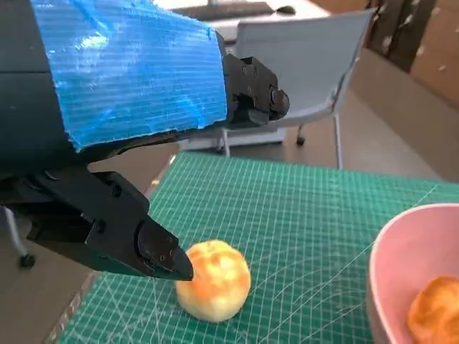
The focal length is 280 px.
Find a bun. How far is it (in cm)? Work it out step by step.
Position in the image: (214, 280)
Opposite edges: (200, 319), (227, 244)
Size in pixels = sqrt((227 - 200)^2 + (319 - 244)^2) = 80 px
Real size ≈ 7.5 cm
Depth = focal length * real size / size in pixels = 280 * 7.5 / 80 = 26.2 cm
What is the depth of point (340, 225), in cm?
36.0
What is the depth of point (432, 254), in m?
0.262
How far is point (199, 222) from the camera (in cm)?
37.2
